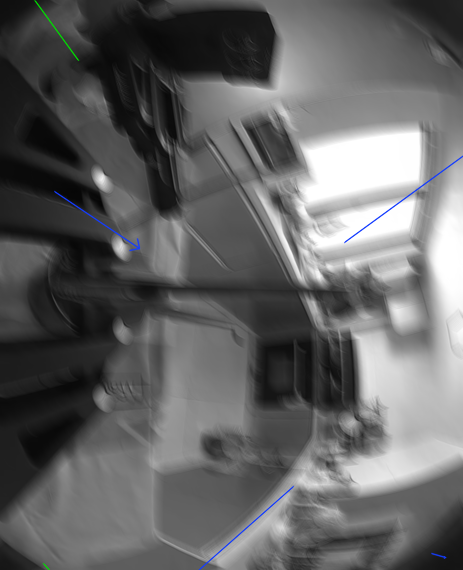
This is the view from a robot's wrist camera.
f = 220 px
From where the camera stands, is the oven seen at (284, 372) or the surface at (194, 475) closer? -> the surface at (194, 475)
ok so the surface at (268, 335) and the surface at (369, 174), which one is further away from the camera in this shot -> the surface at (268, 335)
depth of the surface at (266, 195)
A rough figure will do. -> approx. 94 cm
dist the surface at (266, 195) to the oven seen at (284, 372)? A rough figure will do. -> approx. 170 cm
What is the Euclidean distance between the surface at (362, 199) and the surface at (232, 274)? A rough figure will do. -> approx. 126 cm
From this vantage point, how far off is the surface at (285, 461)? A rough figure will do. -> approx. 113 cm
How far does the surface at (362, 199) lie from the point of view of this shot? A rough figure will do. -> approx. 138 cm
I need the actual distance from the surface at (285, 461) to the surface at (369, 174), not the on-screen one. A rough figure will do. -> approx. 218 cm
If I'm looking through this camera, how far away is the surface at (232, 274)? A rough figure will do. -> approx. 133 cm
